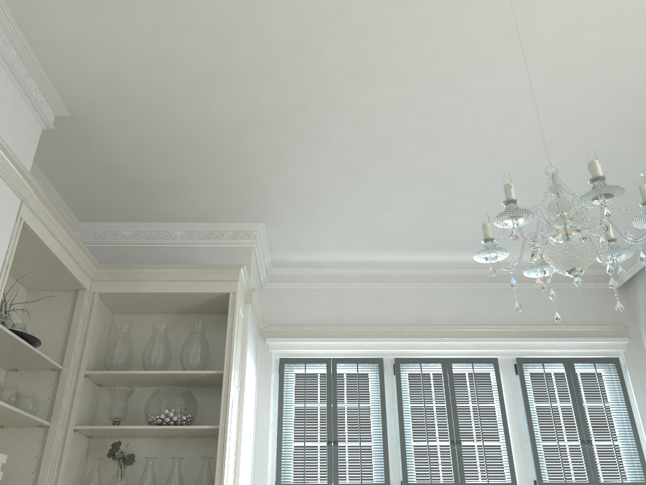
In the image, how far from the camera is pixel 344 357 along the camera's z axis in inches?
186

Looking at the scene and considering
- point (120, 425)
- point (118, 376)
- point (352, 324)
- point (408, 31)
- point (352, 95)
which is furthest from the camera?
point (352, 324)

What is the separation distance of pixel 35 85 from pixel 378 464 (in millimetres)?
3438

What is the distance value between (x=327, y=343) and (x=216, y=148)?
2.04m

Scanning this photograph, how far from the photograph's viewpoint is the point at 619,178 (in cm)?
377

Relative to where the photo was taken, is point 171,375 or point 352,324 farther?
point 352,324

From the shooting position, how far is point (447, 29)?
266 cm

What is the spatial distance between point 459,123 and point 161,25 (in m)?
1.71

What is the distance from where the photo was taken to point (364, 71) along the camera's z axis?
2.89 metres

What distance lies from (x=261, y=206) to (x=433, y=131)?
1.39 m

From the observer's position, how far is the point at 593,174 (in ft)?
5.60

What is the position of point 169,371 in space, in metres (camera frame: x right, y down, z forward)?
(-0.95, 0.79, 3.45)

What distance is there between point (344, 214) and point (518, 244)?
1.53m

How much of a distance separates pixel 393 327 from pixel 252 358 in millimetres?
1289

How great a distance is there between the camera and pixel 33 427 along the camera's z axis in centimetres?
321

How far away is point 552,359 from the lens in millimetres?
4672

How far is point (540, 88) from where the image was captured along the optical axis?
119 inches

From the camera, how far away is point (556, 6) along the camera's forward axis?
255 centimetres

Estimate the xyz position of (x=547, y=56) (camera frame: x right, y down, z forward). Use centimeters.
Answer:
(113, -93, 281)

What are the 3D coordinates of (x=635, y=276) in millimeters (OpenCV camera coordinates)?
(2715, 293, 4859)

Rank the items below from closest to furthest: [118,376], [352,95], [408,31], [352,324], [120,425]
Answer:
1. [408,31]
2. [352,95]
3. [120,425]
4. [118,376]
5. [352,324]

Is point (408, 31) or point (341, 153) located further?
point (341, 153)

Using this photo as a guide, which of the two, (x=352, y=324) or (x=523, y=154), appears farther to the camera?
(x=352, y=324)
